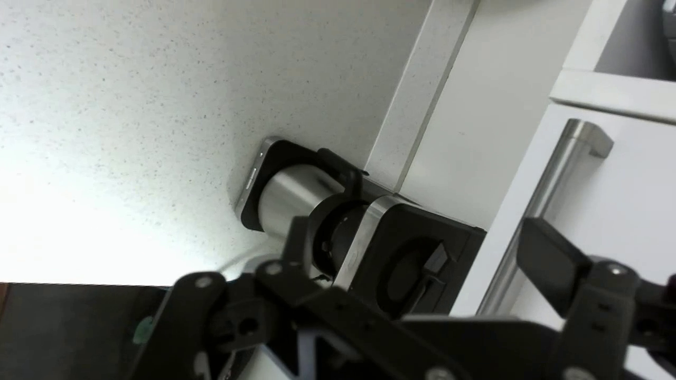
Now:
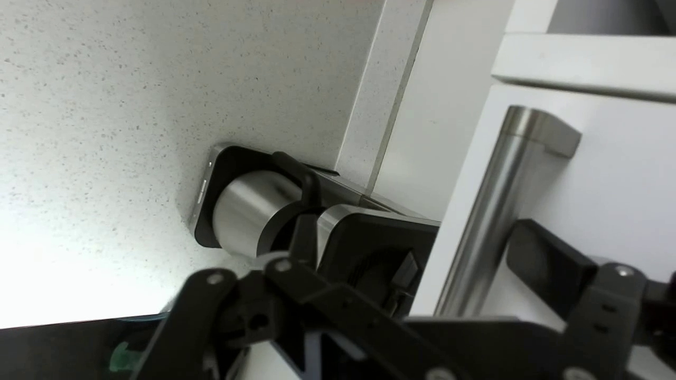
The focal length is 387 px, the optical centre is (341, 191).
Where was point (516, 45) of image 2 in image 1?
[571, 77]
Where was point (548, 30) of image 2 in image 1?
[595, 69]
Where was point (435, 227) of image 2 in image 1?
[463, 225]
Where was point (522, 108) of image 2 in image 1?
[578, 120]
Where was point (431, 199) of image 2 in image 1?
[454, 203]
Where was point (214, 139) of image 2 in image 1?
[265, 132]
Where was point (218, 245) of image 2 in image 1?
[261, 228]
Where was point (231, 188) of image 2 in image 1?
[277, 178]
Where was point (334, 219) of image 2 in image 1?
[382, 208]
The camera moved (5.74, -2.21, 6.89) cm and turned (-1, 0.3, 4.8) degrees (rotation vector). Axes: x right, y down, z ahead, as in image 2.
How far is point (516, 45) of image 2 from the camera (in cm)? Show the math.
Same point in image 1: (571, 77)
Lens distortion: small
With the camera's turn undone = (571, 77) rotated by (1, -0.3, -4.8) degrees = (559, 51)
Parallax in x = 559 - 516 = 43 px
Pixels from centre = 559 - 341 = 218 px
Depth = (focal length · move right - pixels from centre · move ahead) / parallax = (387 · 5.74 - 218 · 6.89) / 43 = (2221.38 - 1502.02) / 43 = 719.36 / 43 = 16.7 cm
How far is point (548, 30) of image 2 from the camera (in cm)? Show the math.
Same point in image 1: (595, 69)
Lens distortion: small
With the camera's turn undone = (595, 69) rotated by (1, -0.3, -4.8) degrees = (582, 41)
Parallax in x = 582 - 548 = 34 px
Pixels from centre = 582 - 341 = 241 px
Depth = (focal length · move right - pixels from centre · move ahead) / parallax = (387 · 5.74 - 241 · 6.89) / 34 = (2221.38 - 1660.49) / 34 = 560.89 / 34 = 16.5 cm
